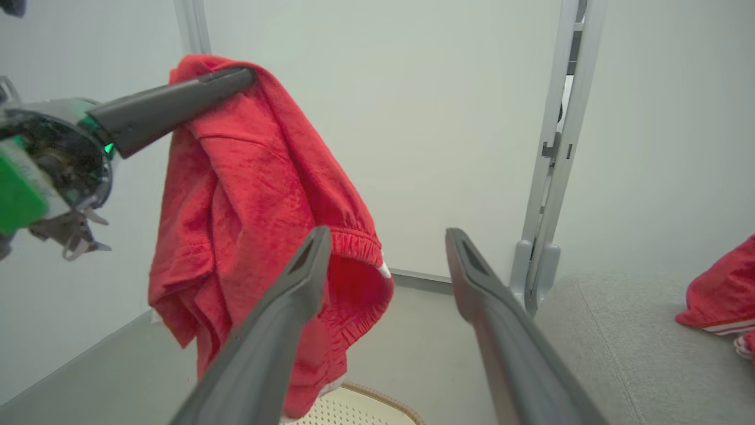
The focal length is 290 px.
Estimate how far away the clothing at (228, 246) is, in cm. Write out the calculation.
Physical size ≈ 12.2 cm
Opposite edges: (149, 301), (341, 169)
Size in pixels = √((341 − 149)² + (301 − 169)²) = 233 px
Depth = focal length × physical size / size in pixels = 290 × 12.2 / 233 = 15.2 cm
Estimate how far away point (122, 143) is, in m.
0.121
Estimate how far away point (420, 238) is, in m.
0.931
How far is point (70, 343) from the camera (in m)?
0.628
